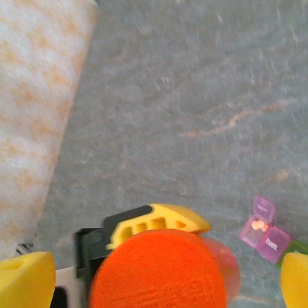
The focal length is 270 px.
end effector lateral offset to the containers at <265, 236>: 12.6 cm right.
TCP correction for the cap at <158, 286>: 0.4 cm left / 1.2 cm down.
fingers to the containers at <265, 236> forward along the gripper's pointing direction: 20.3 cm.
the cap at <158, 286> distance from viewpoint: 9.9 cm.
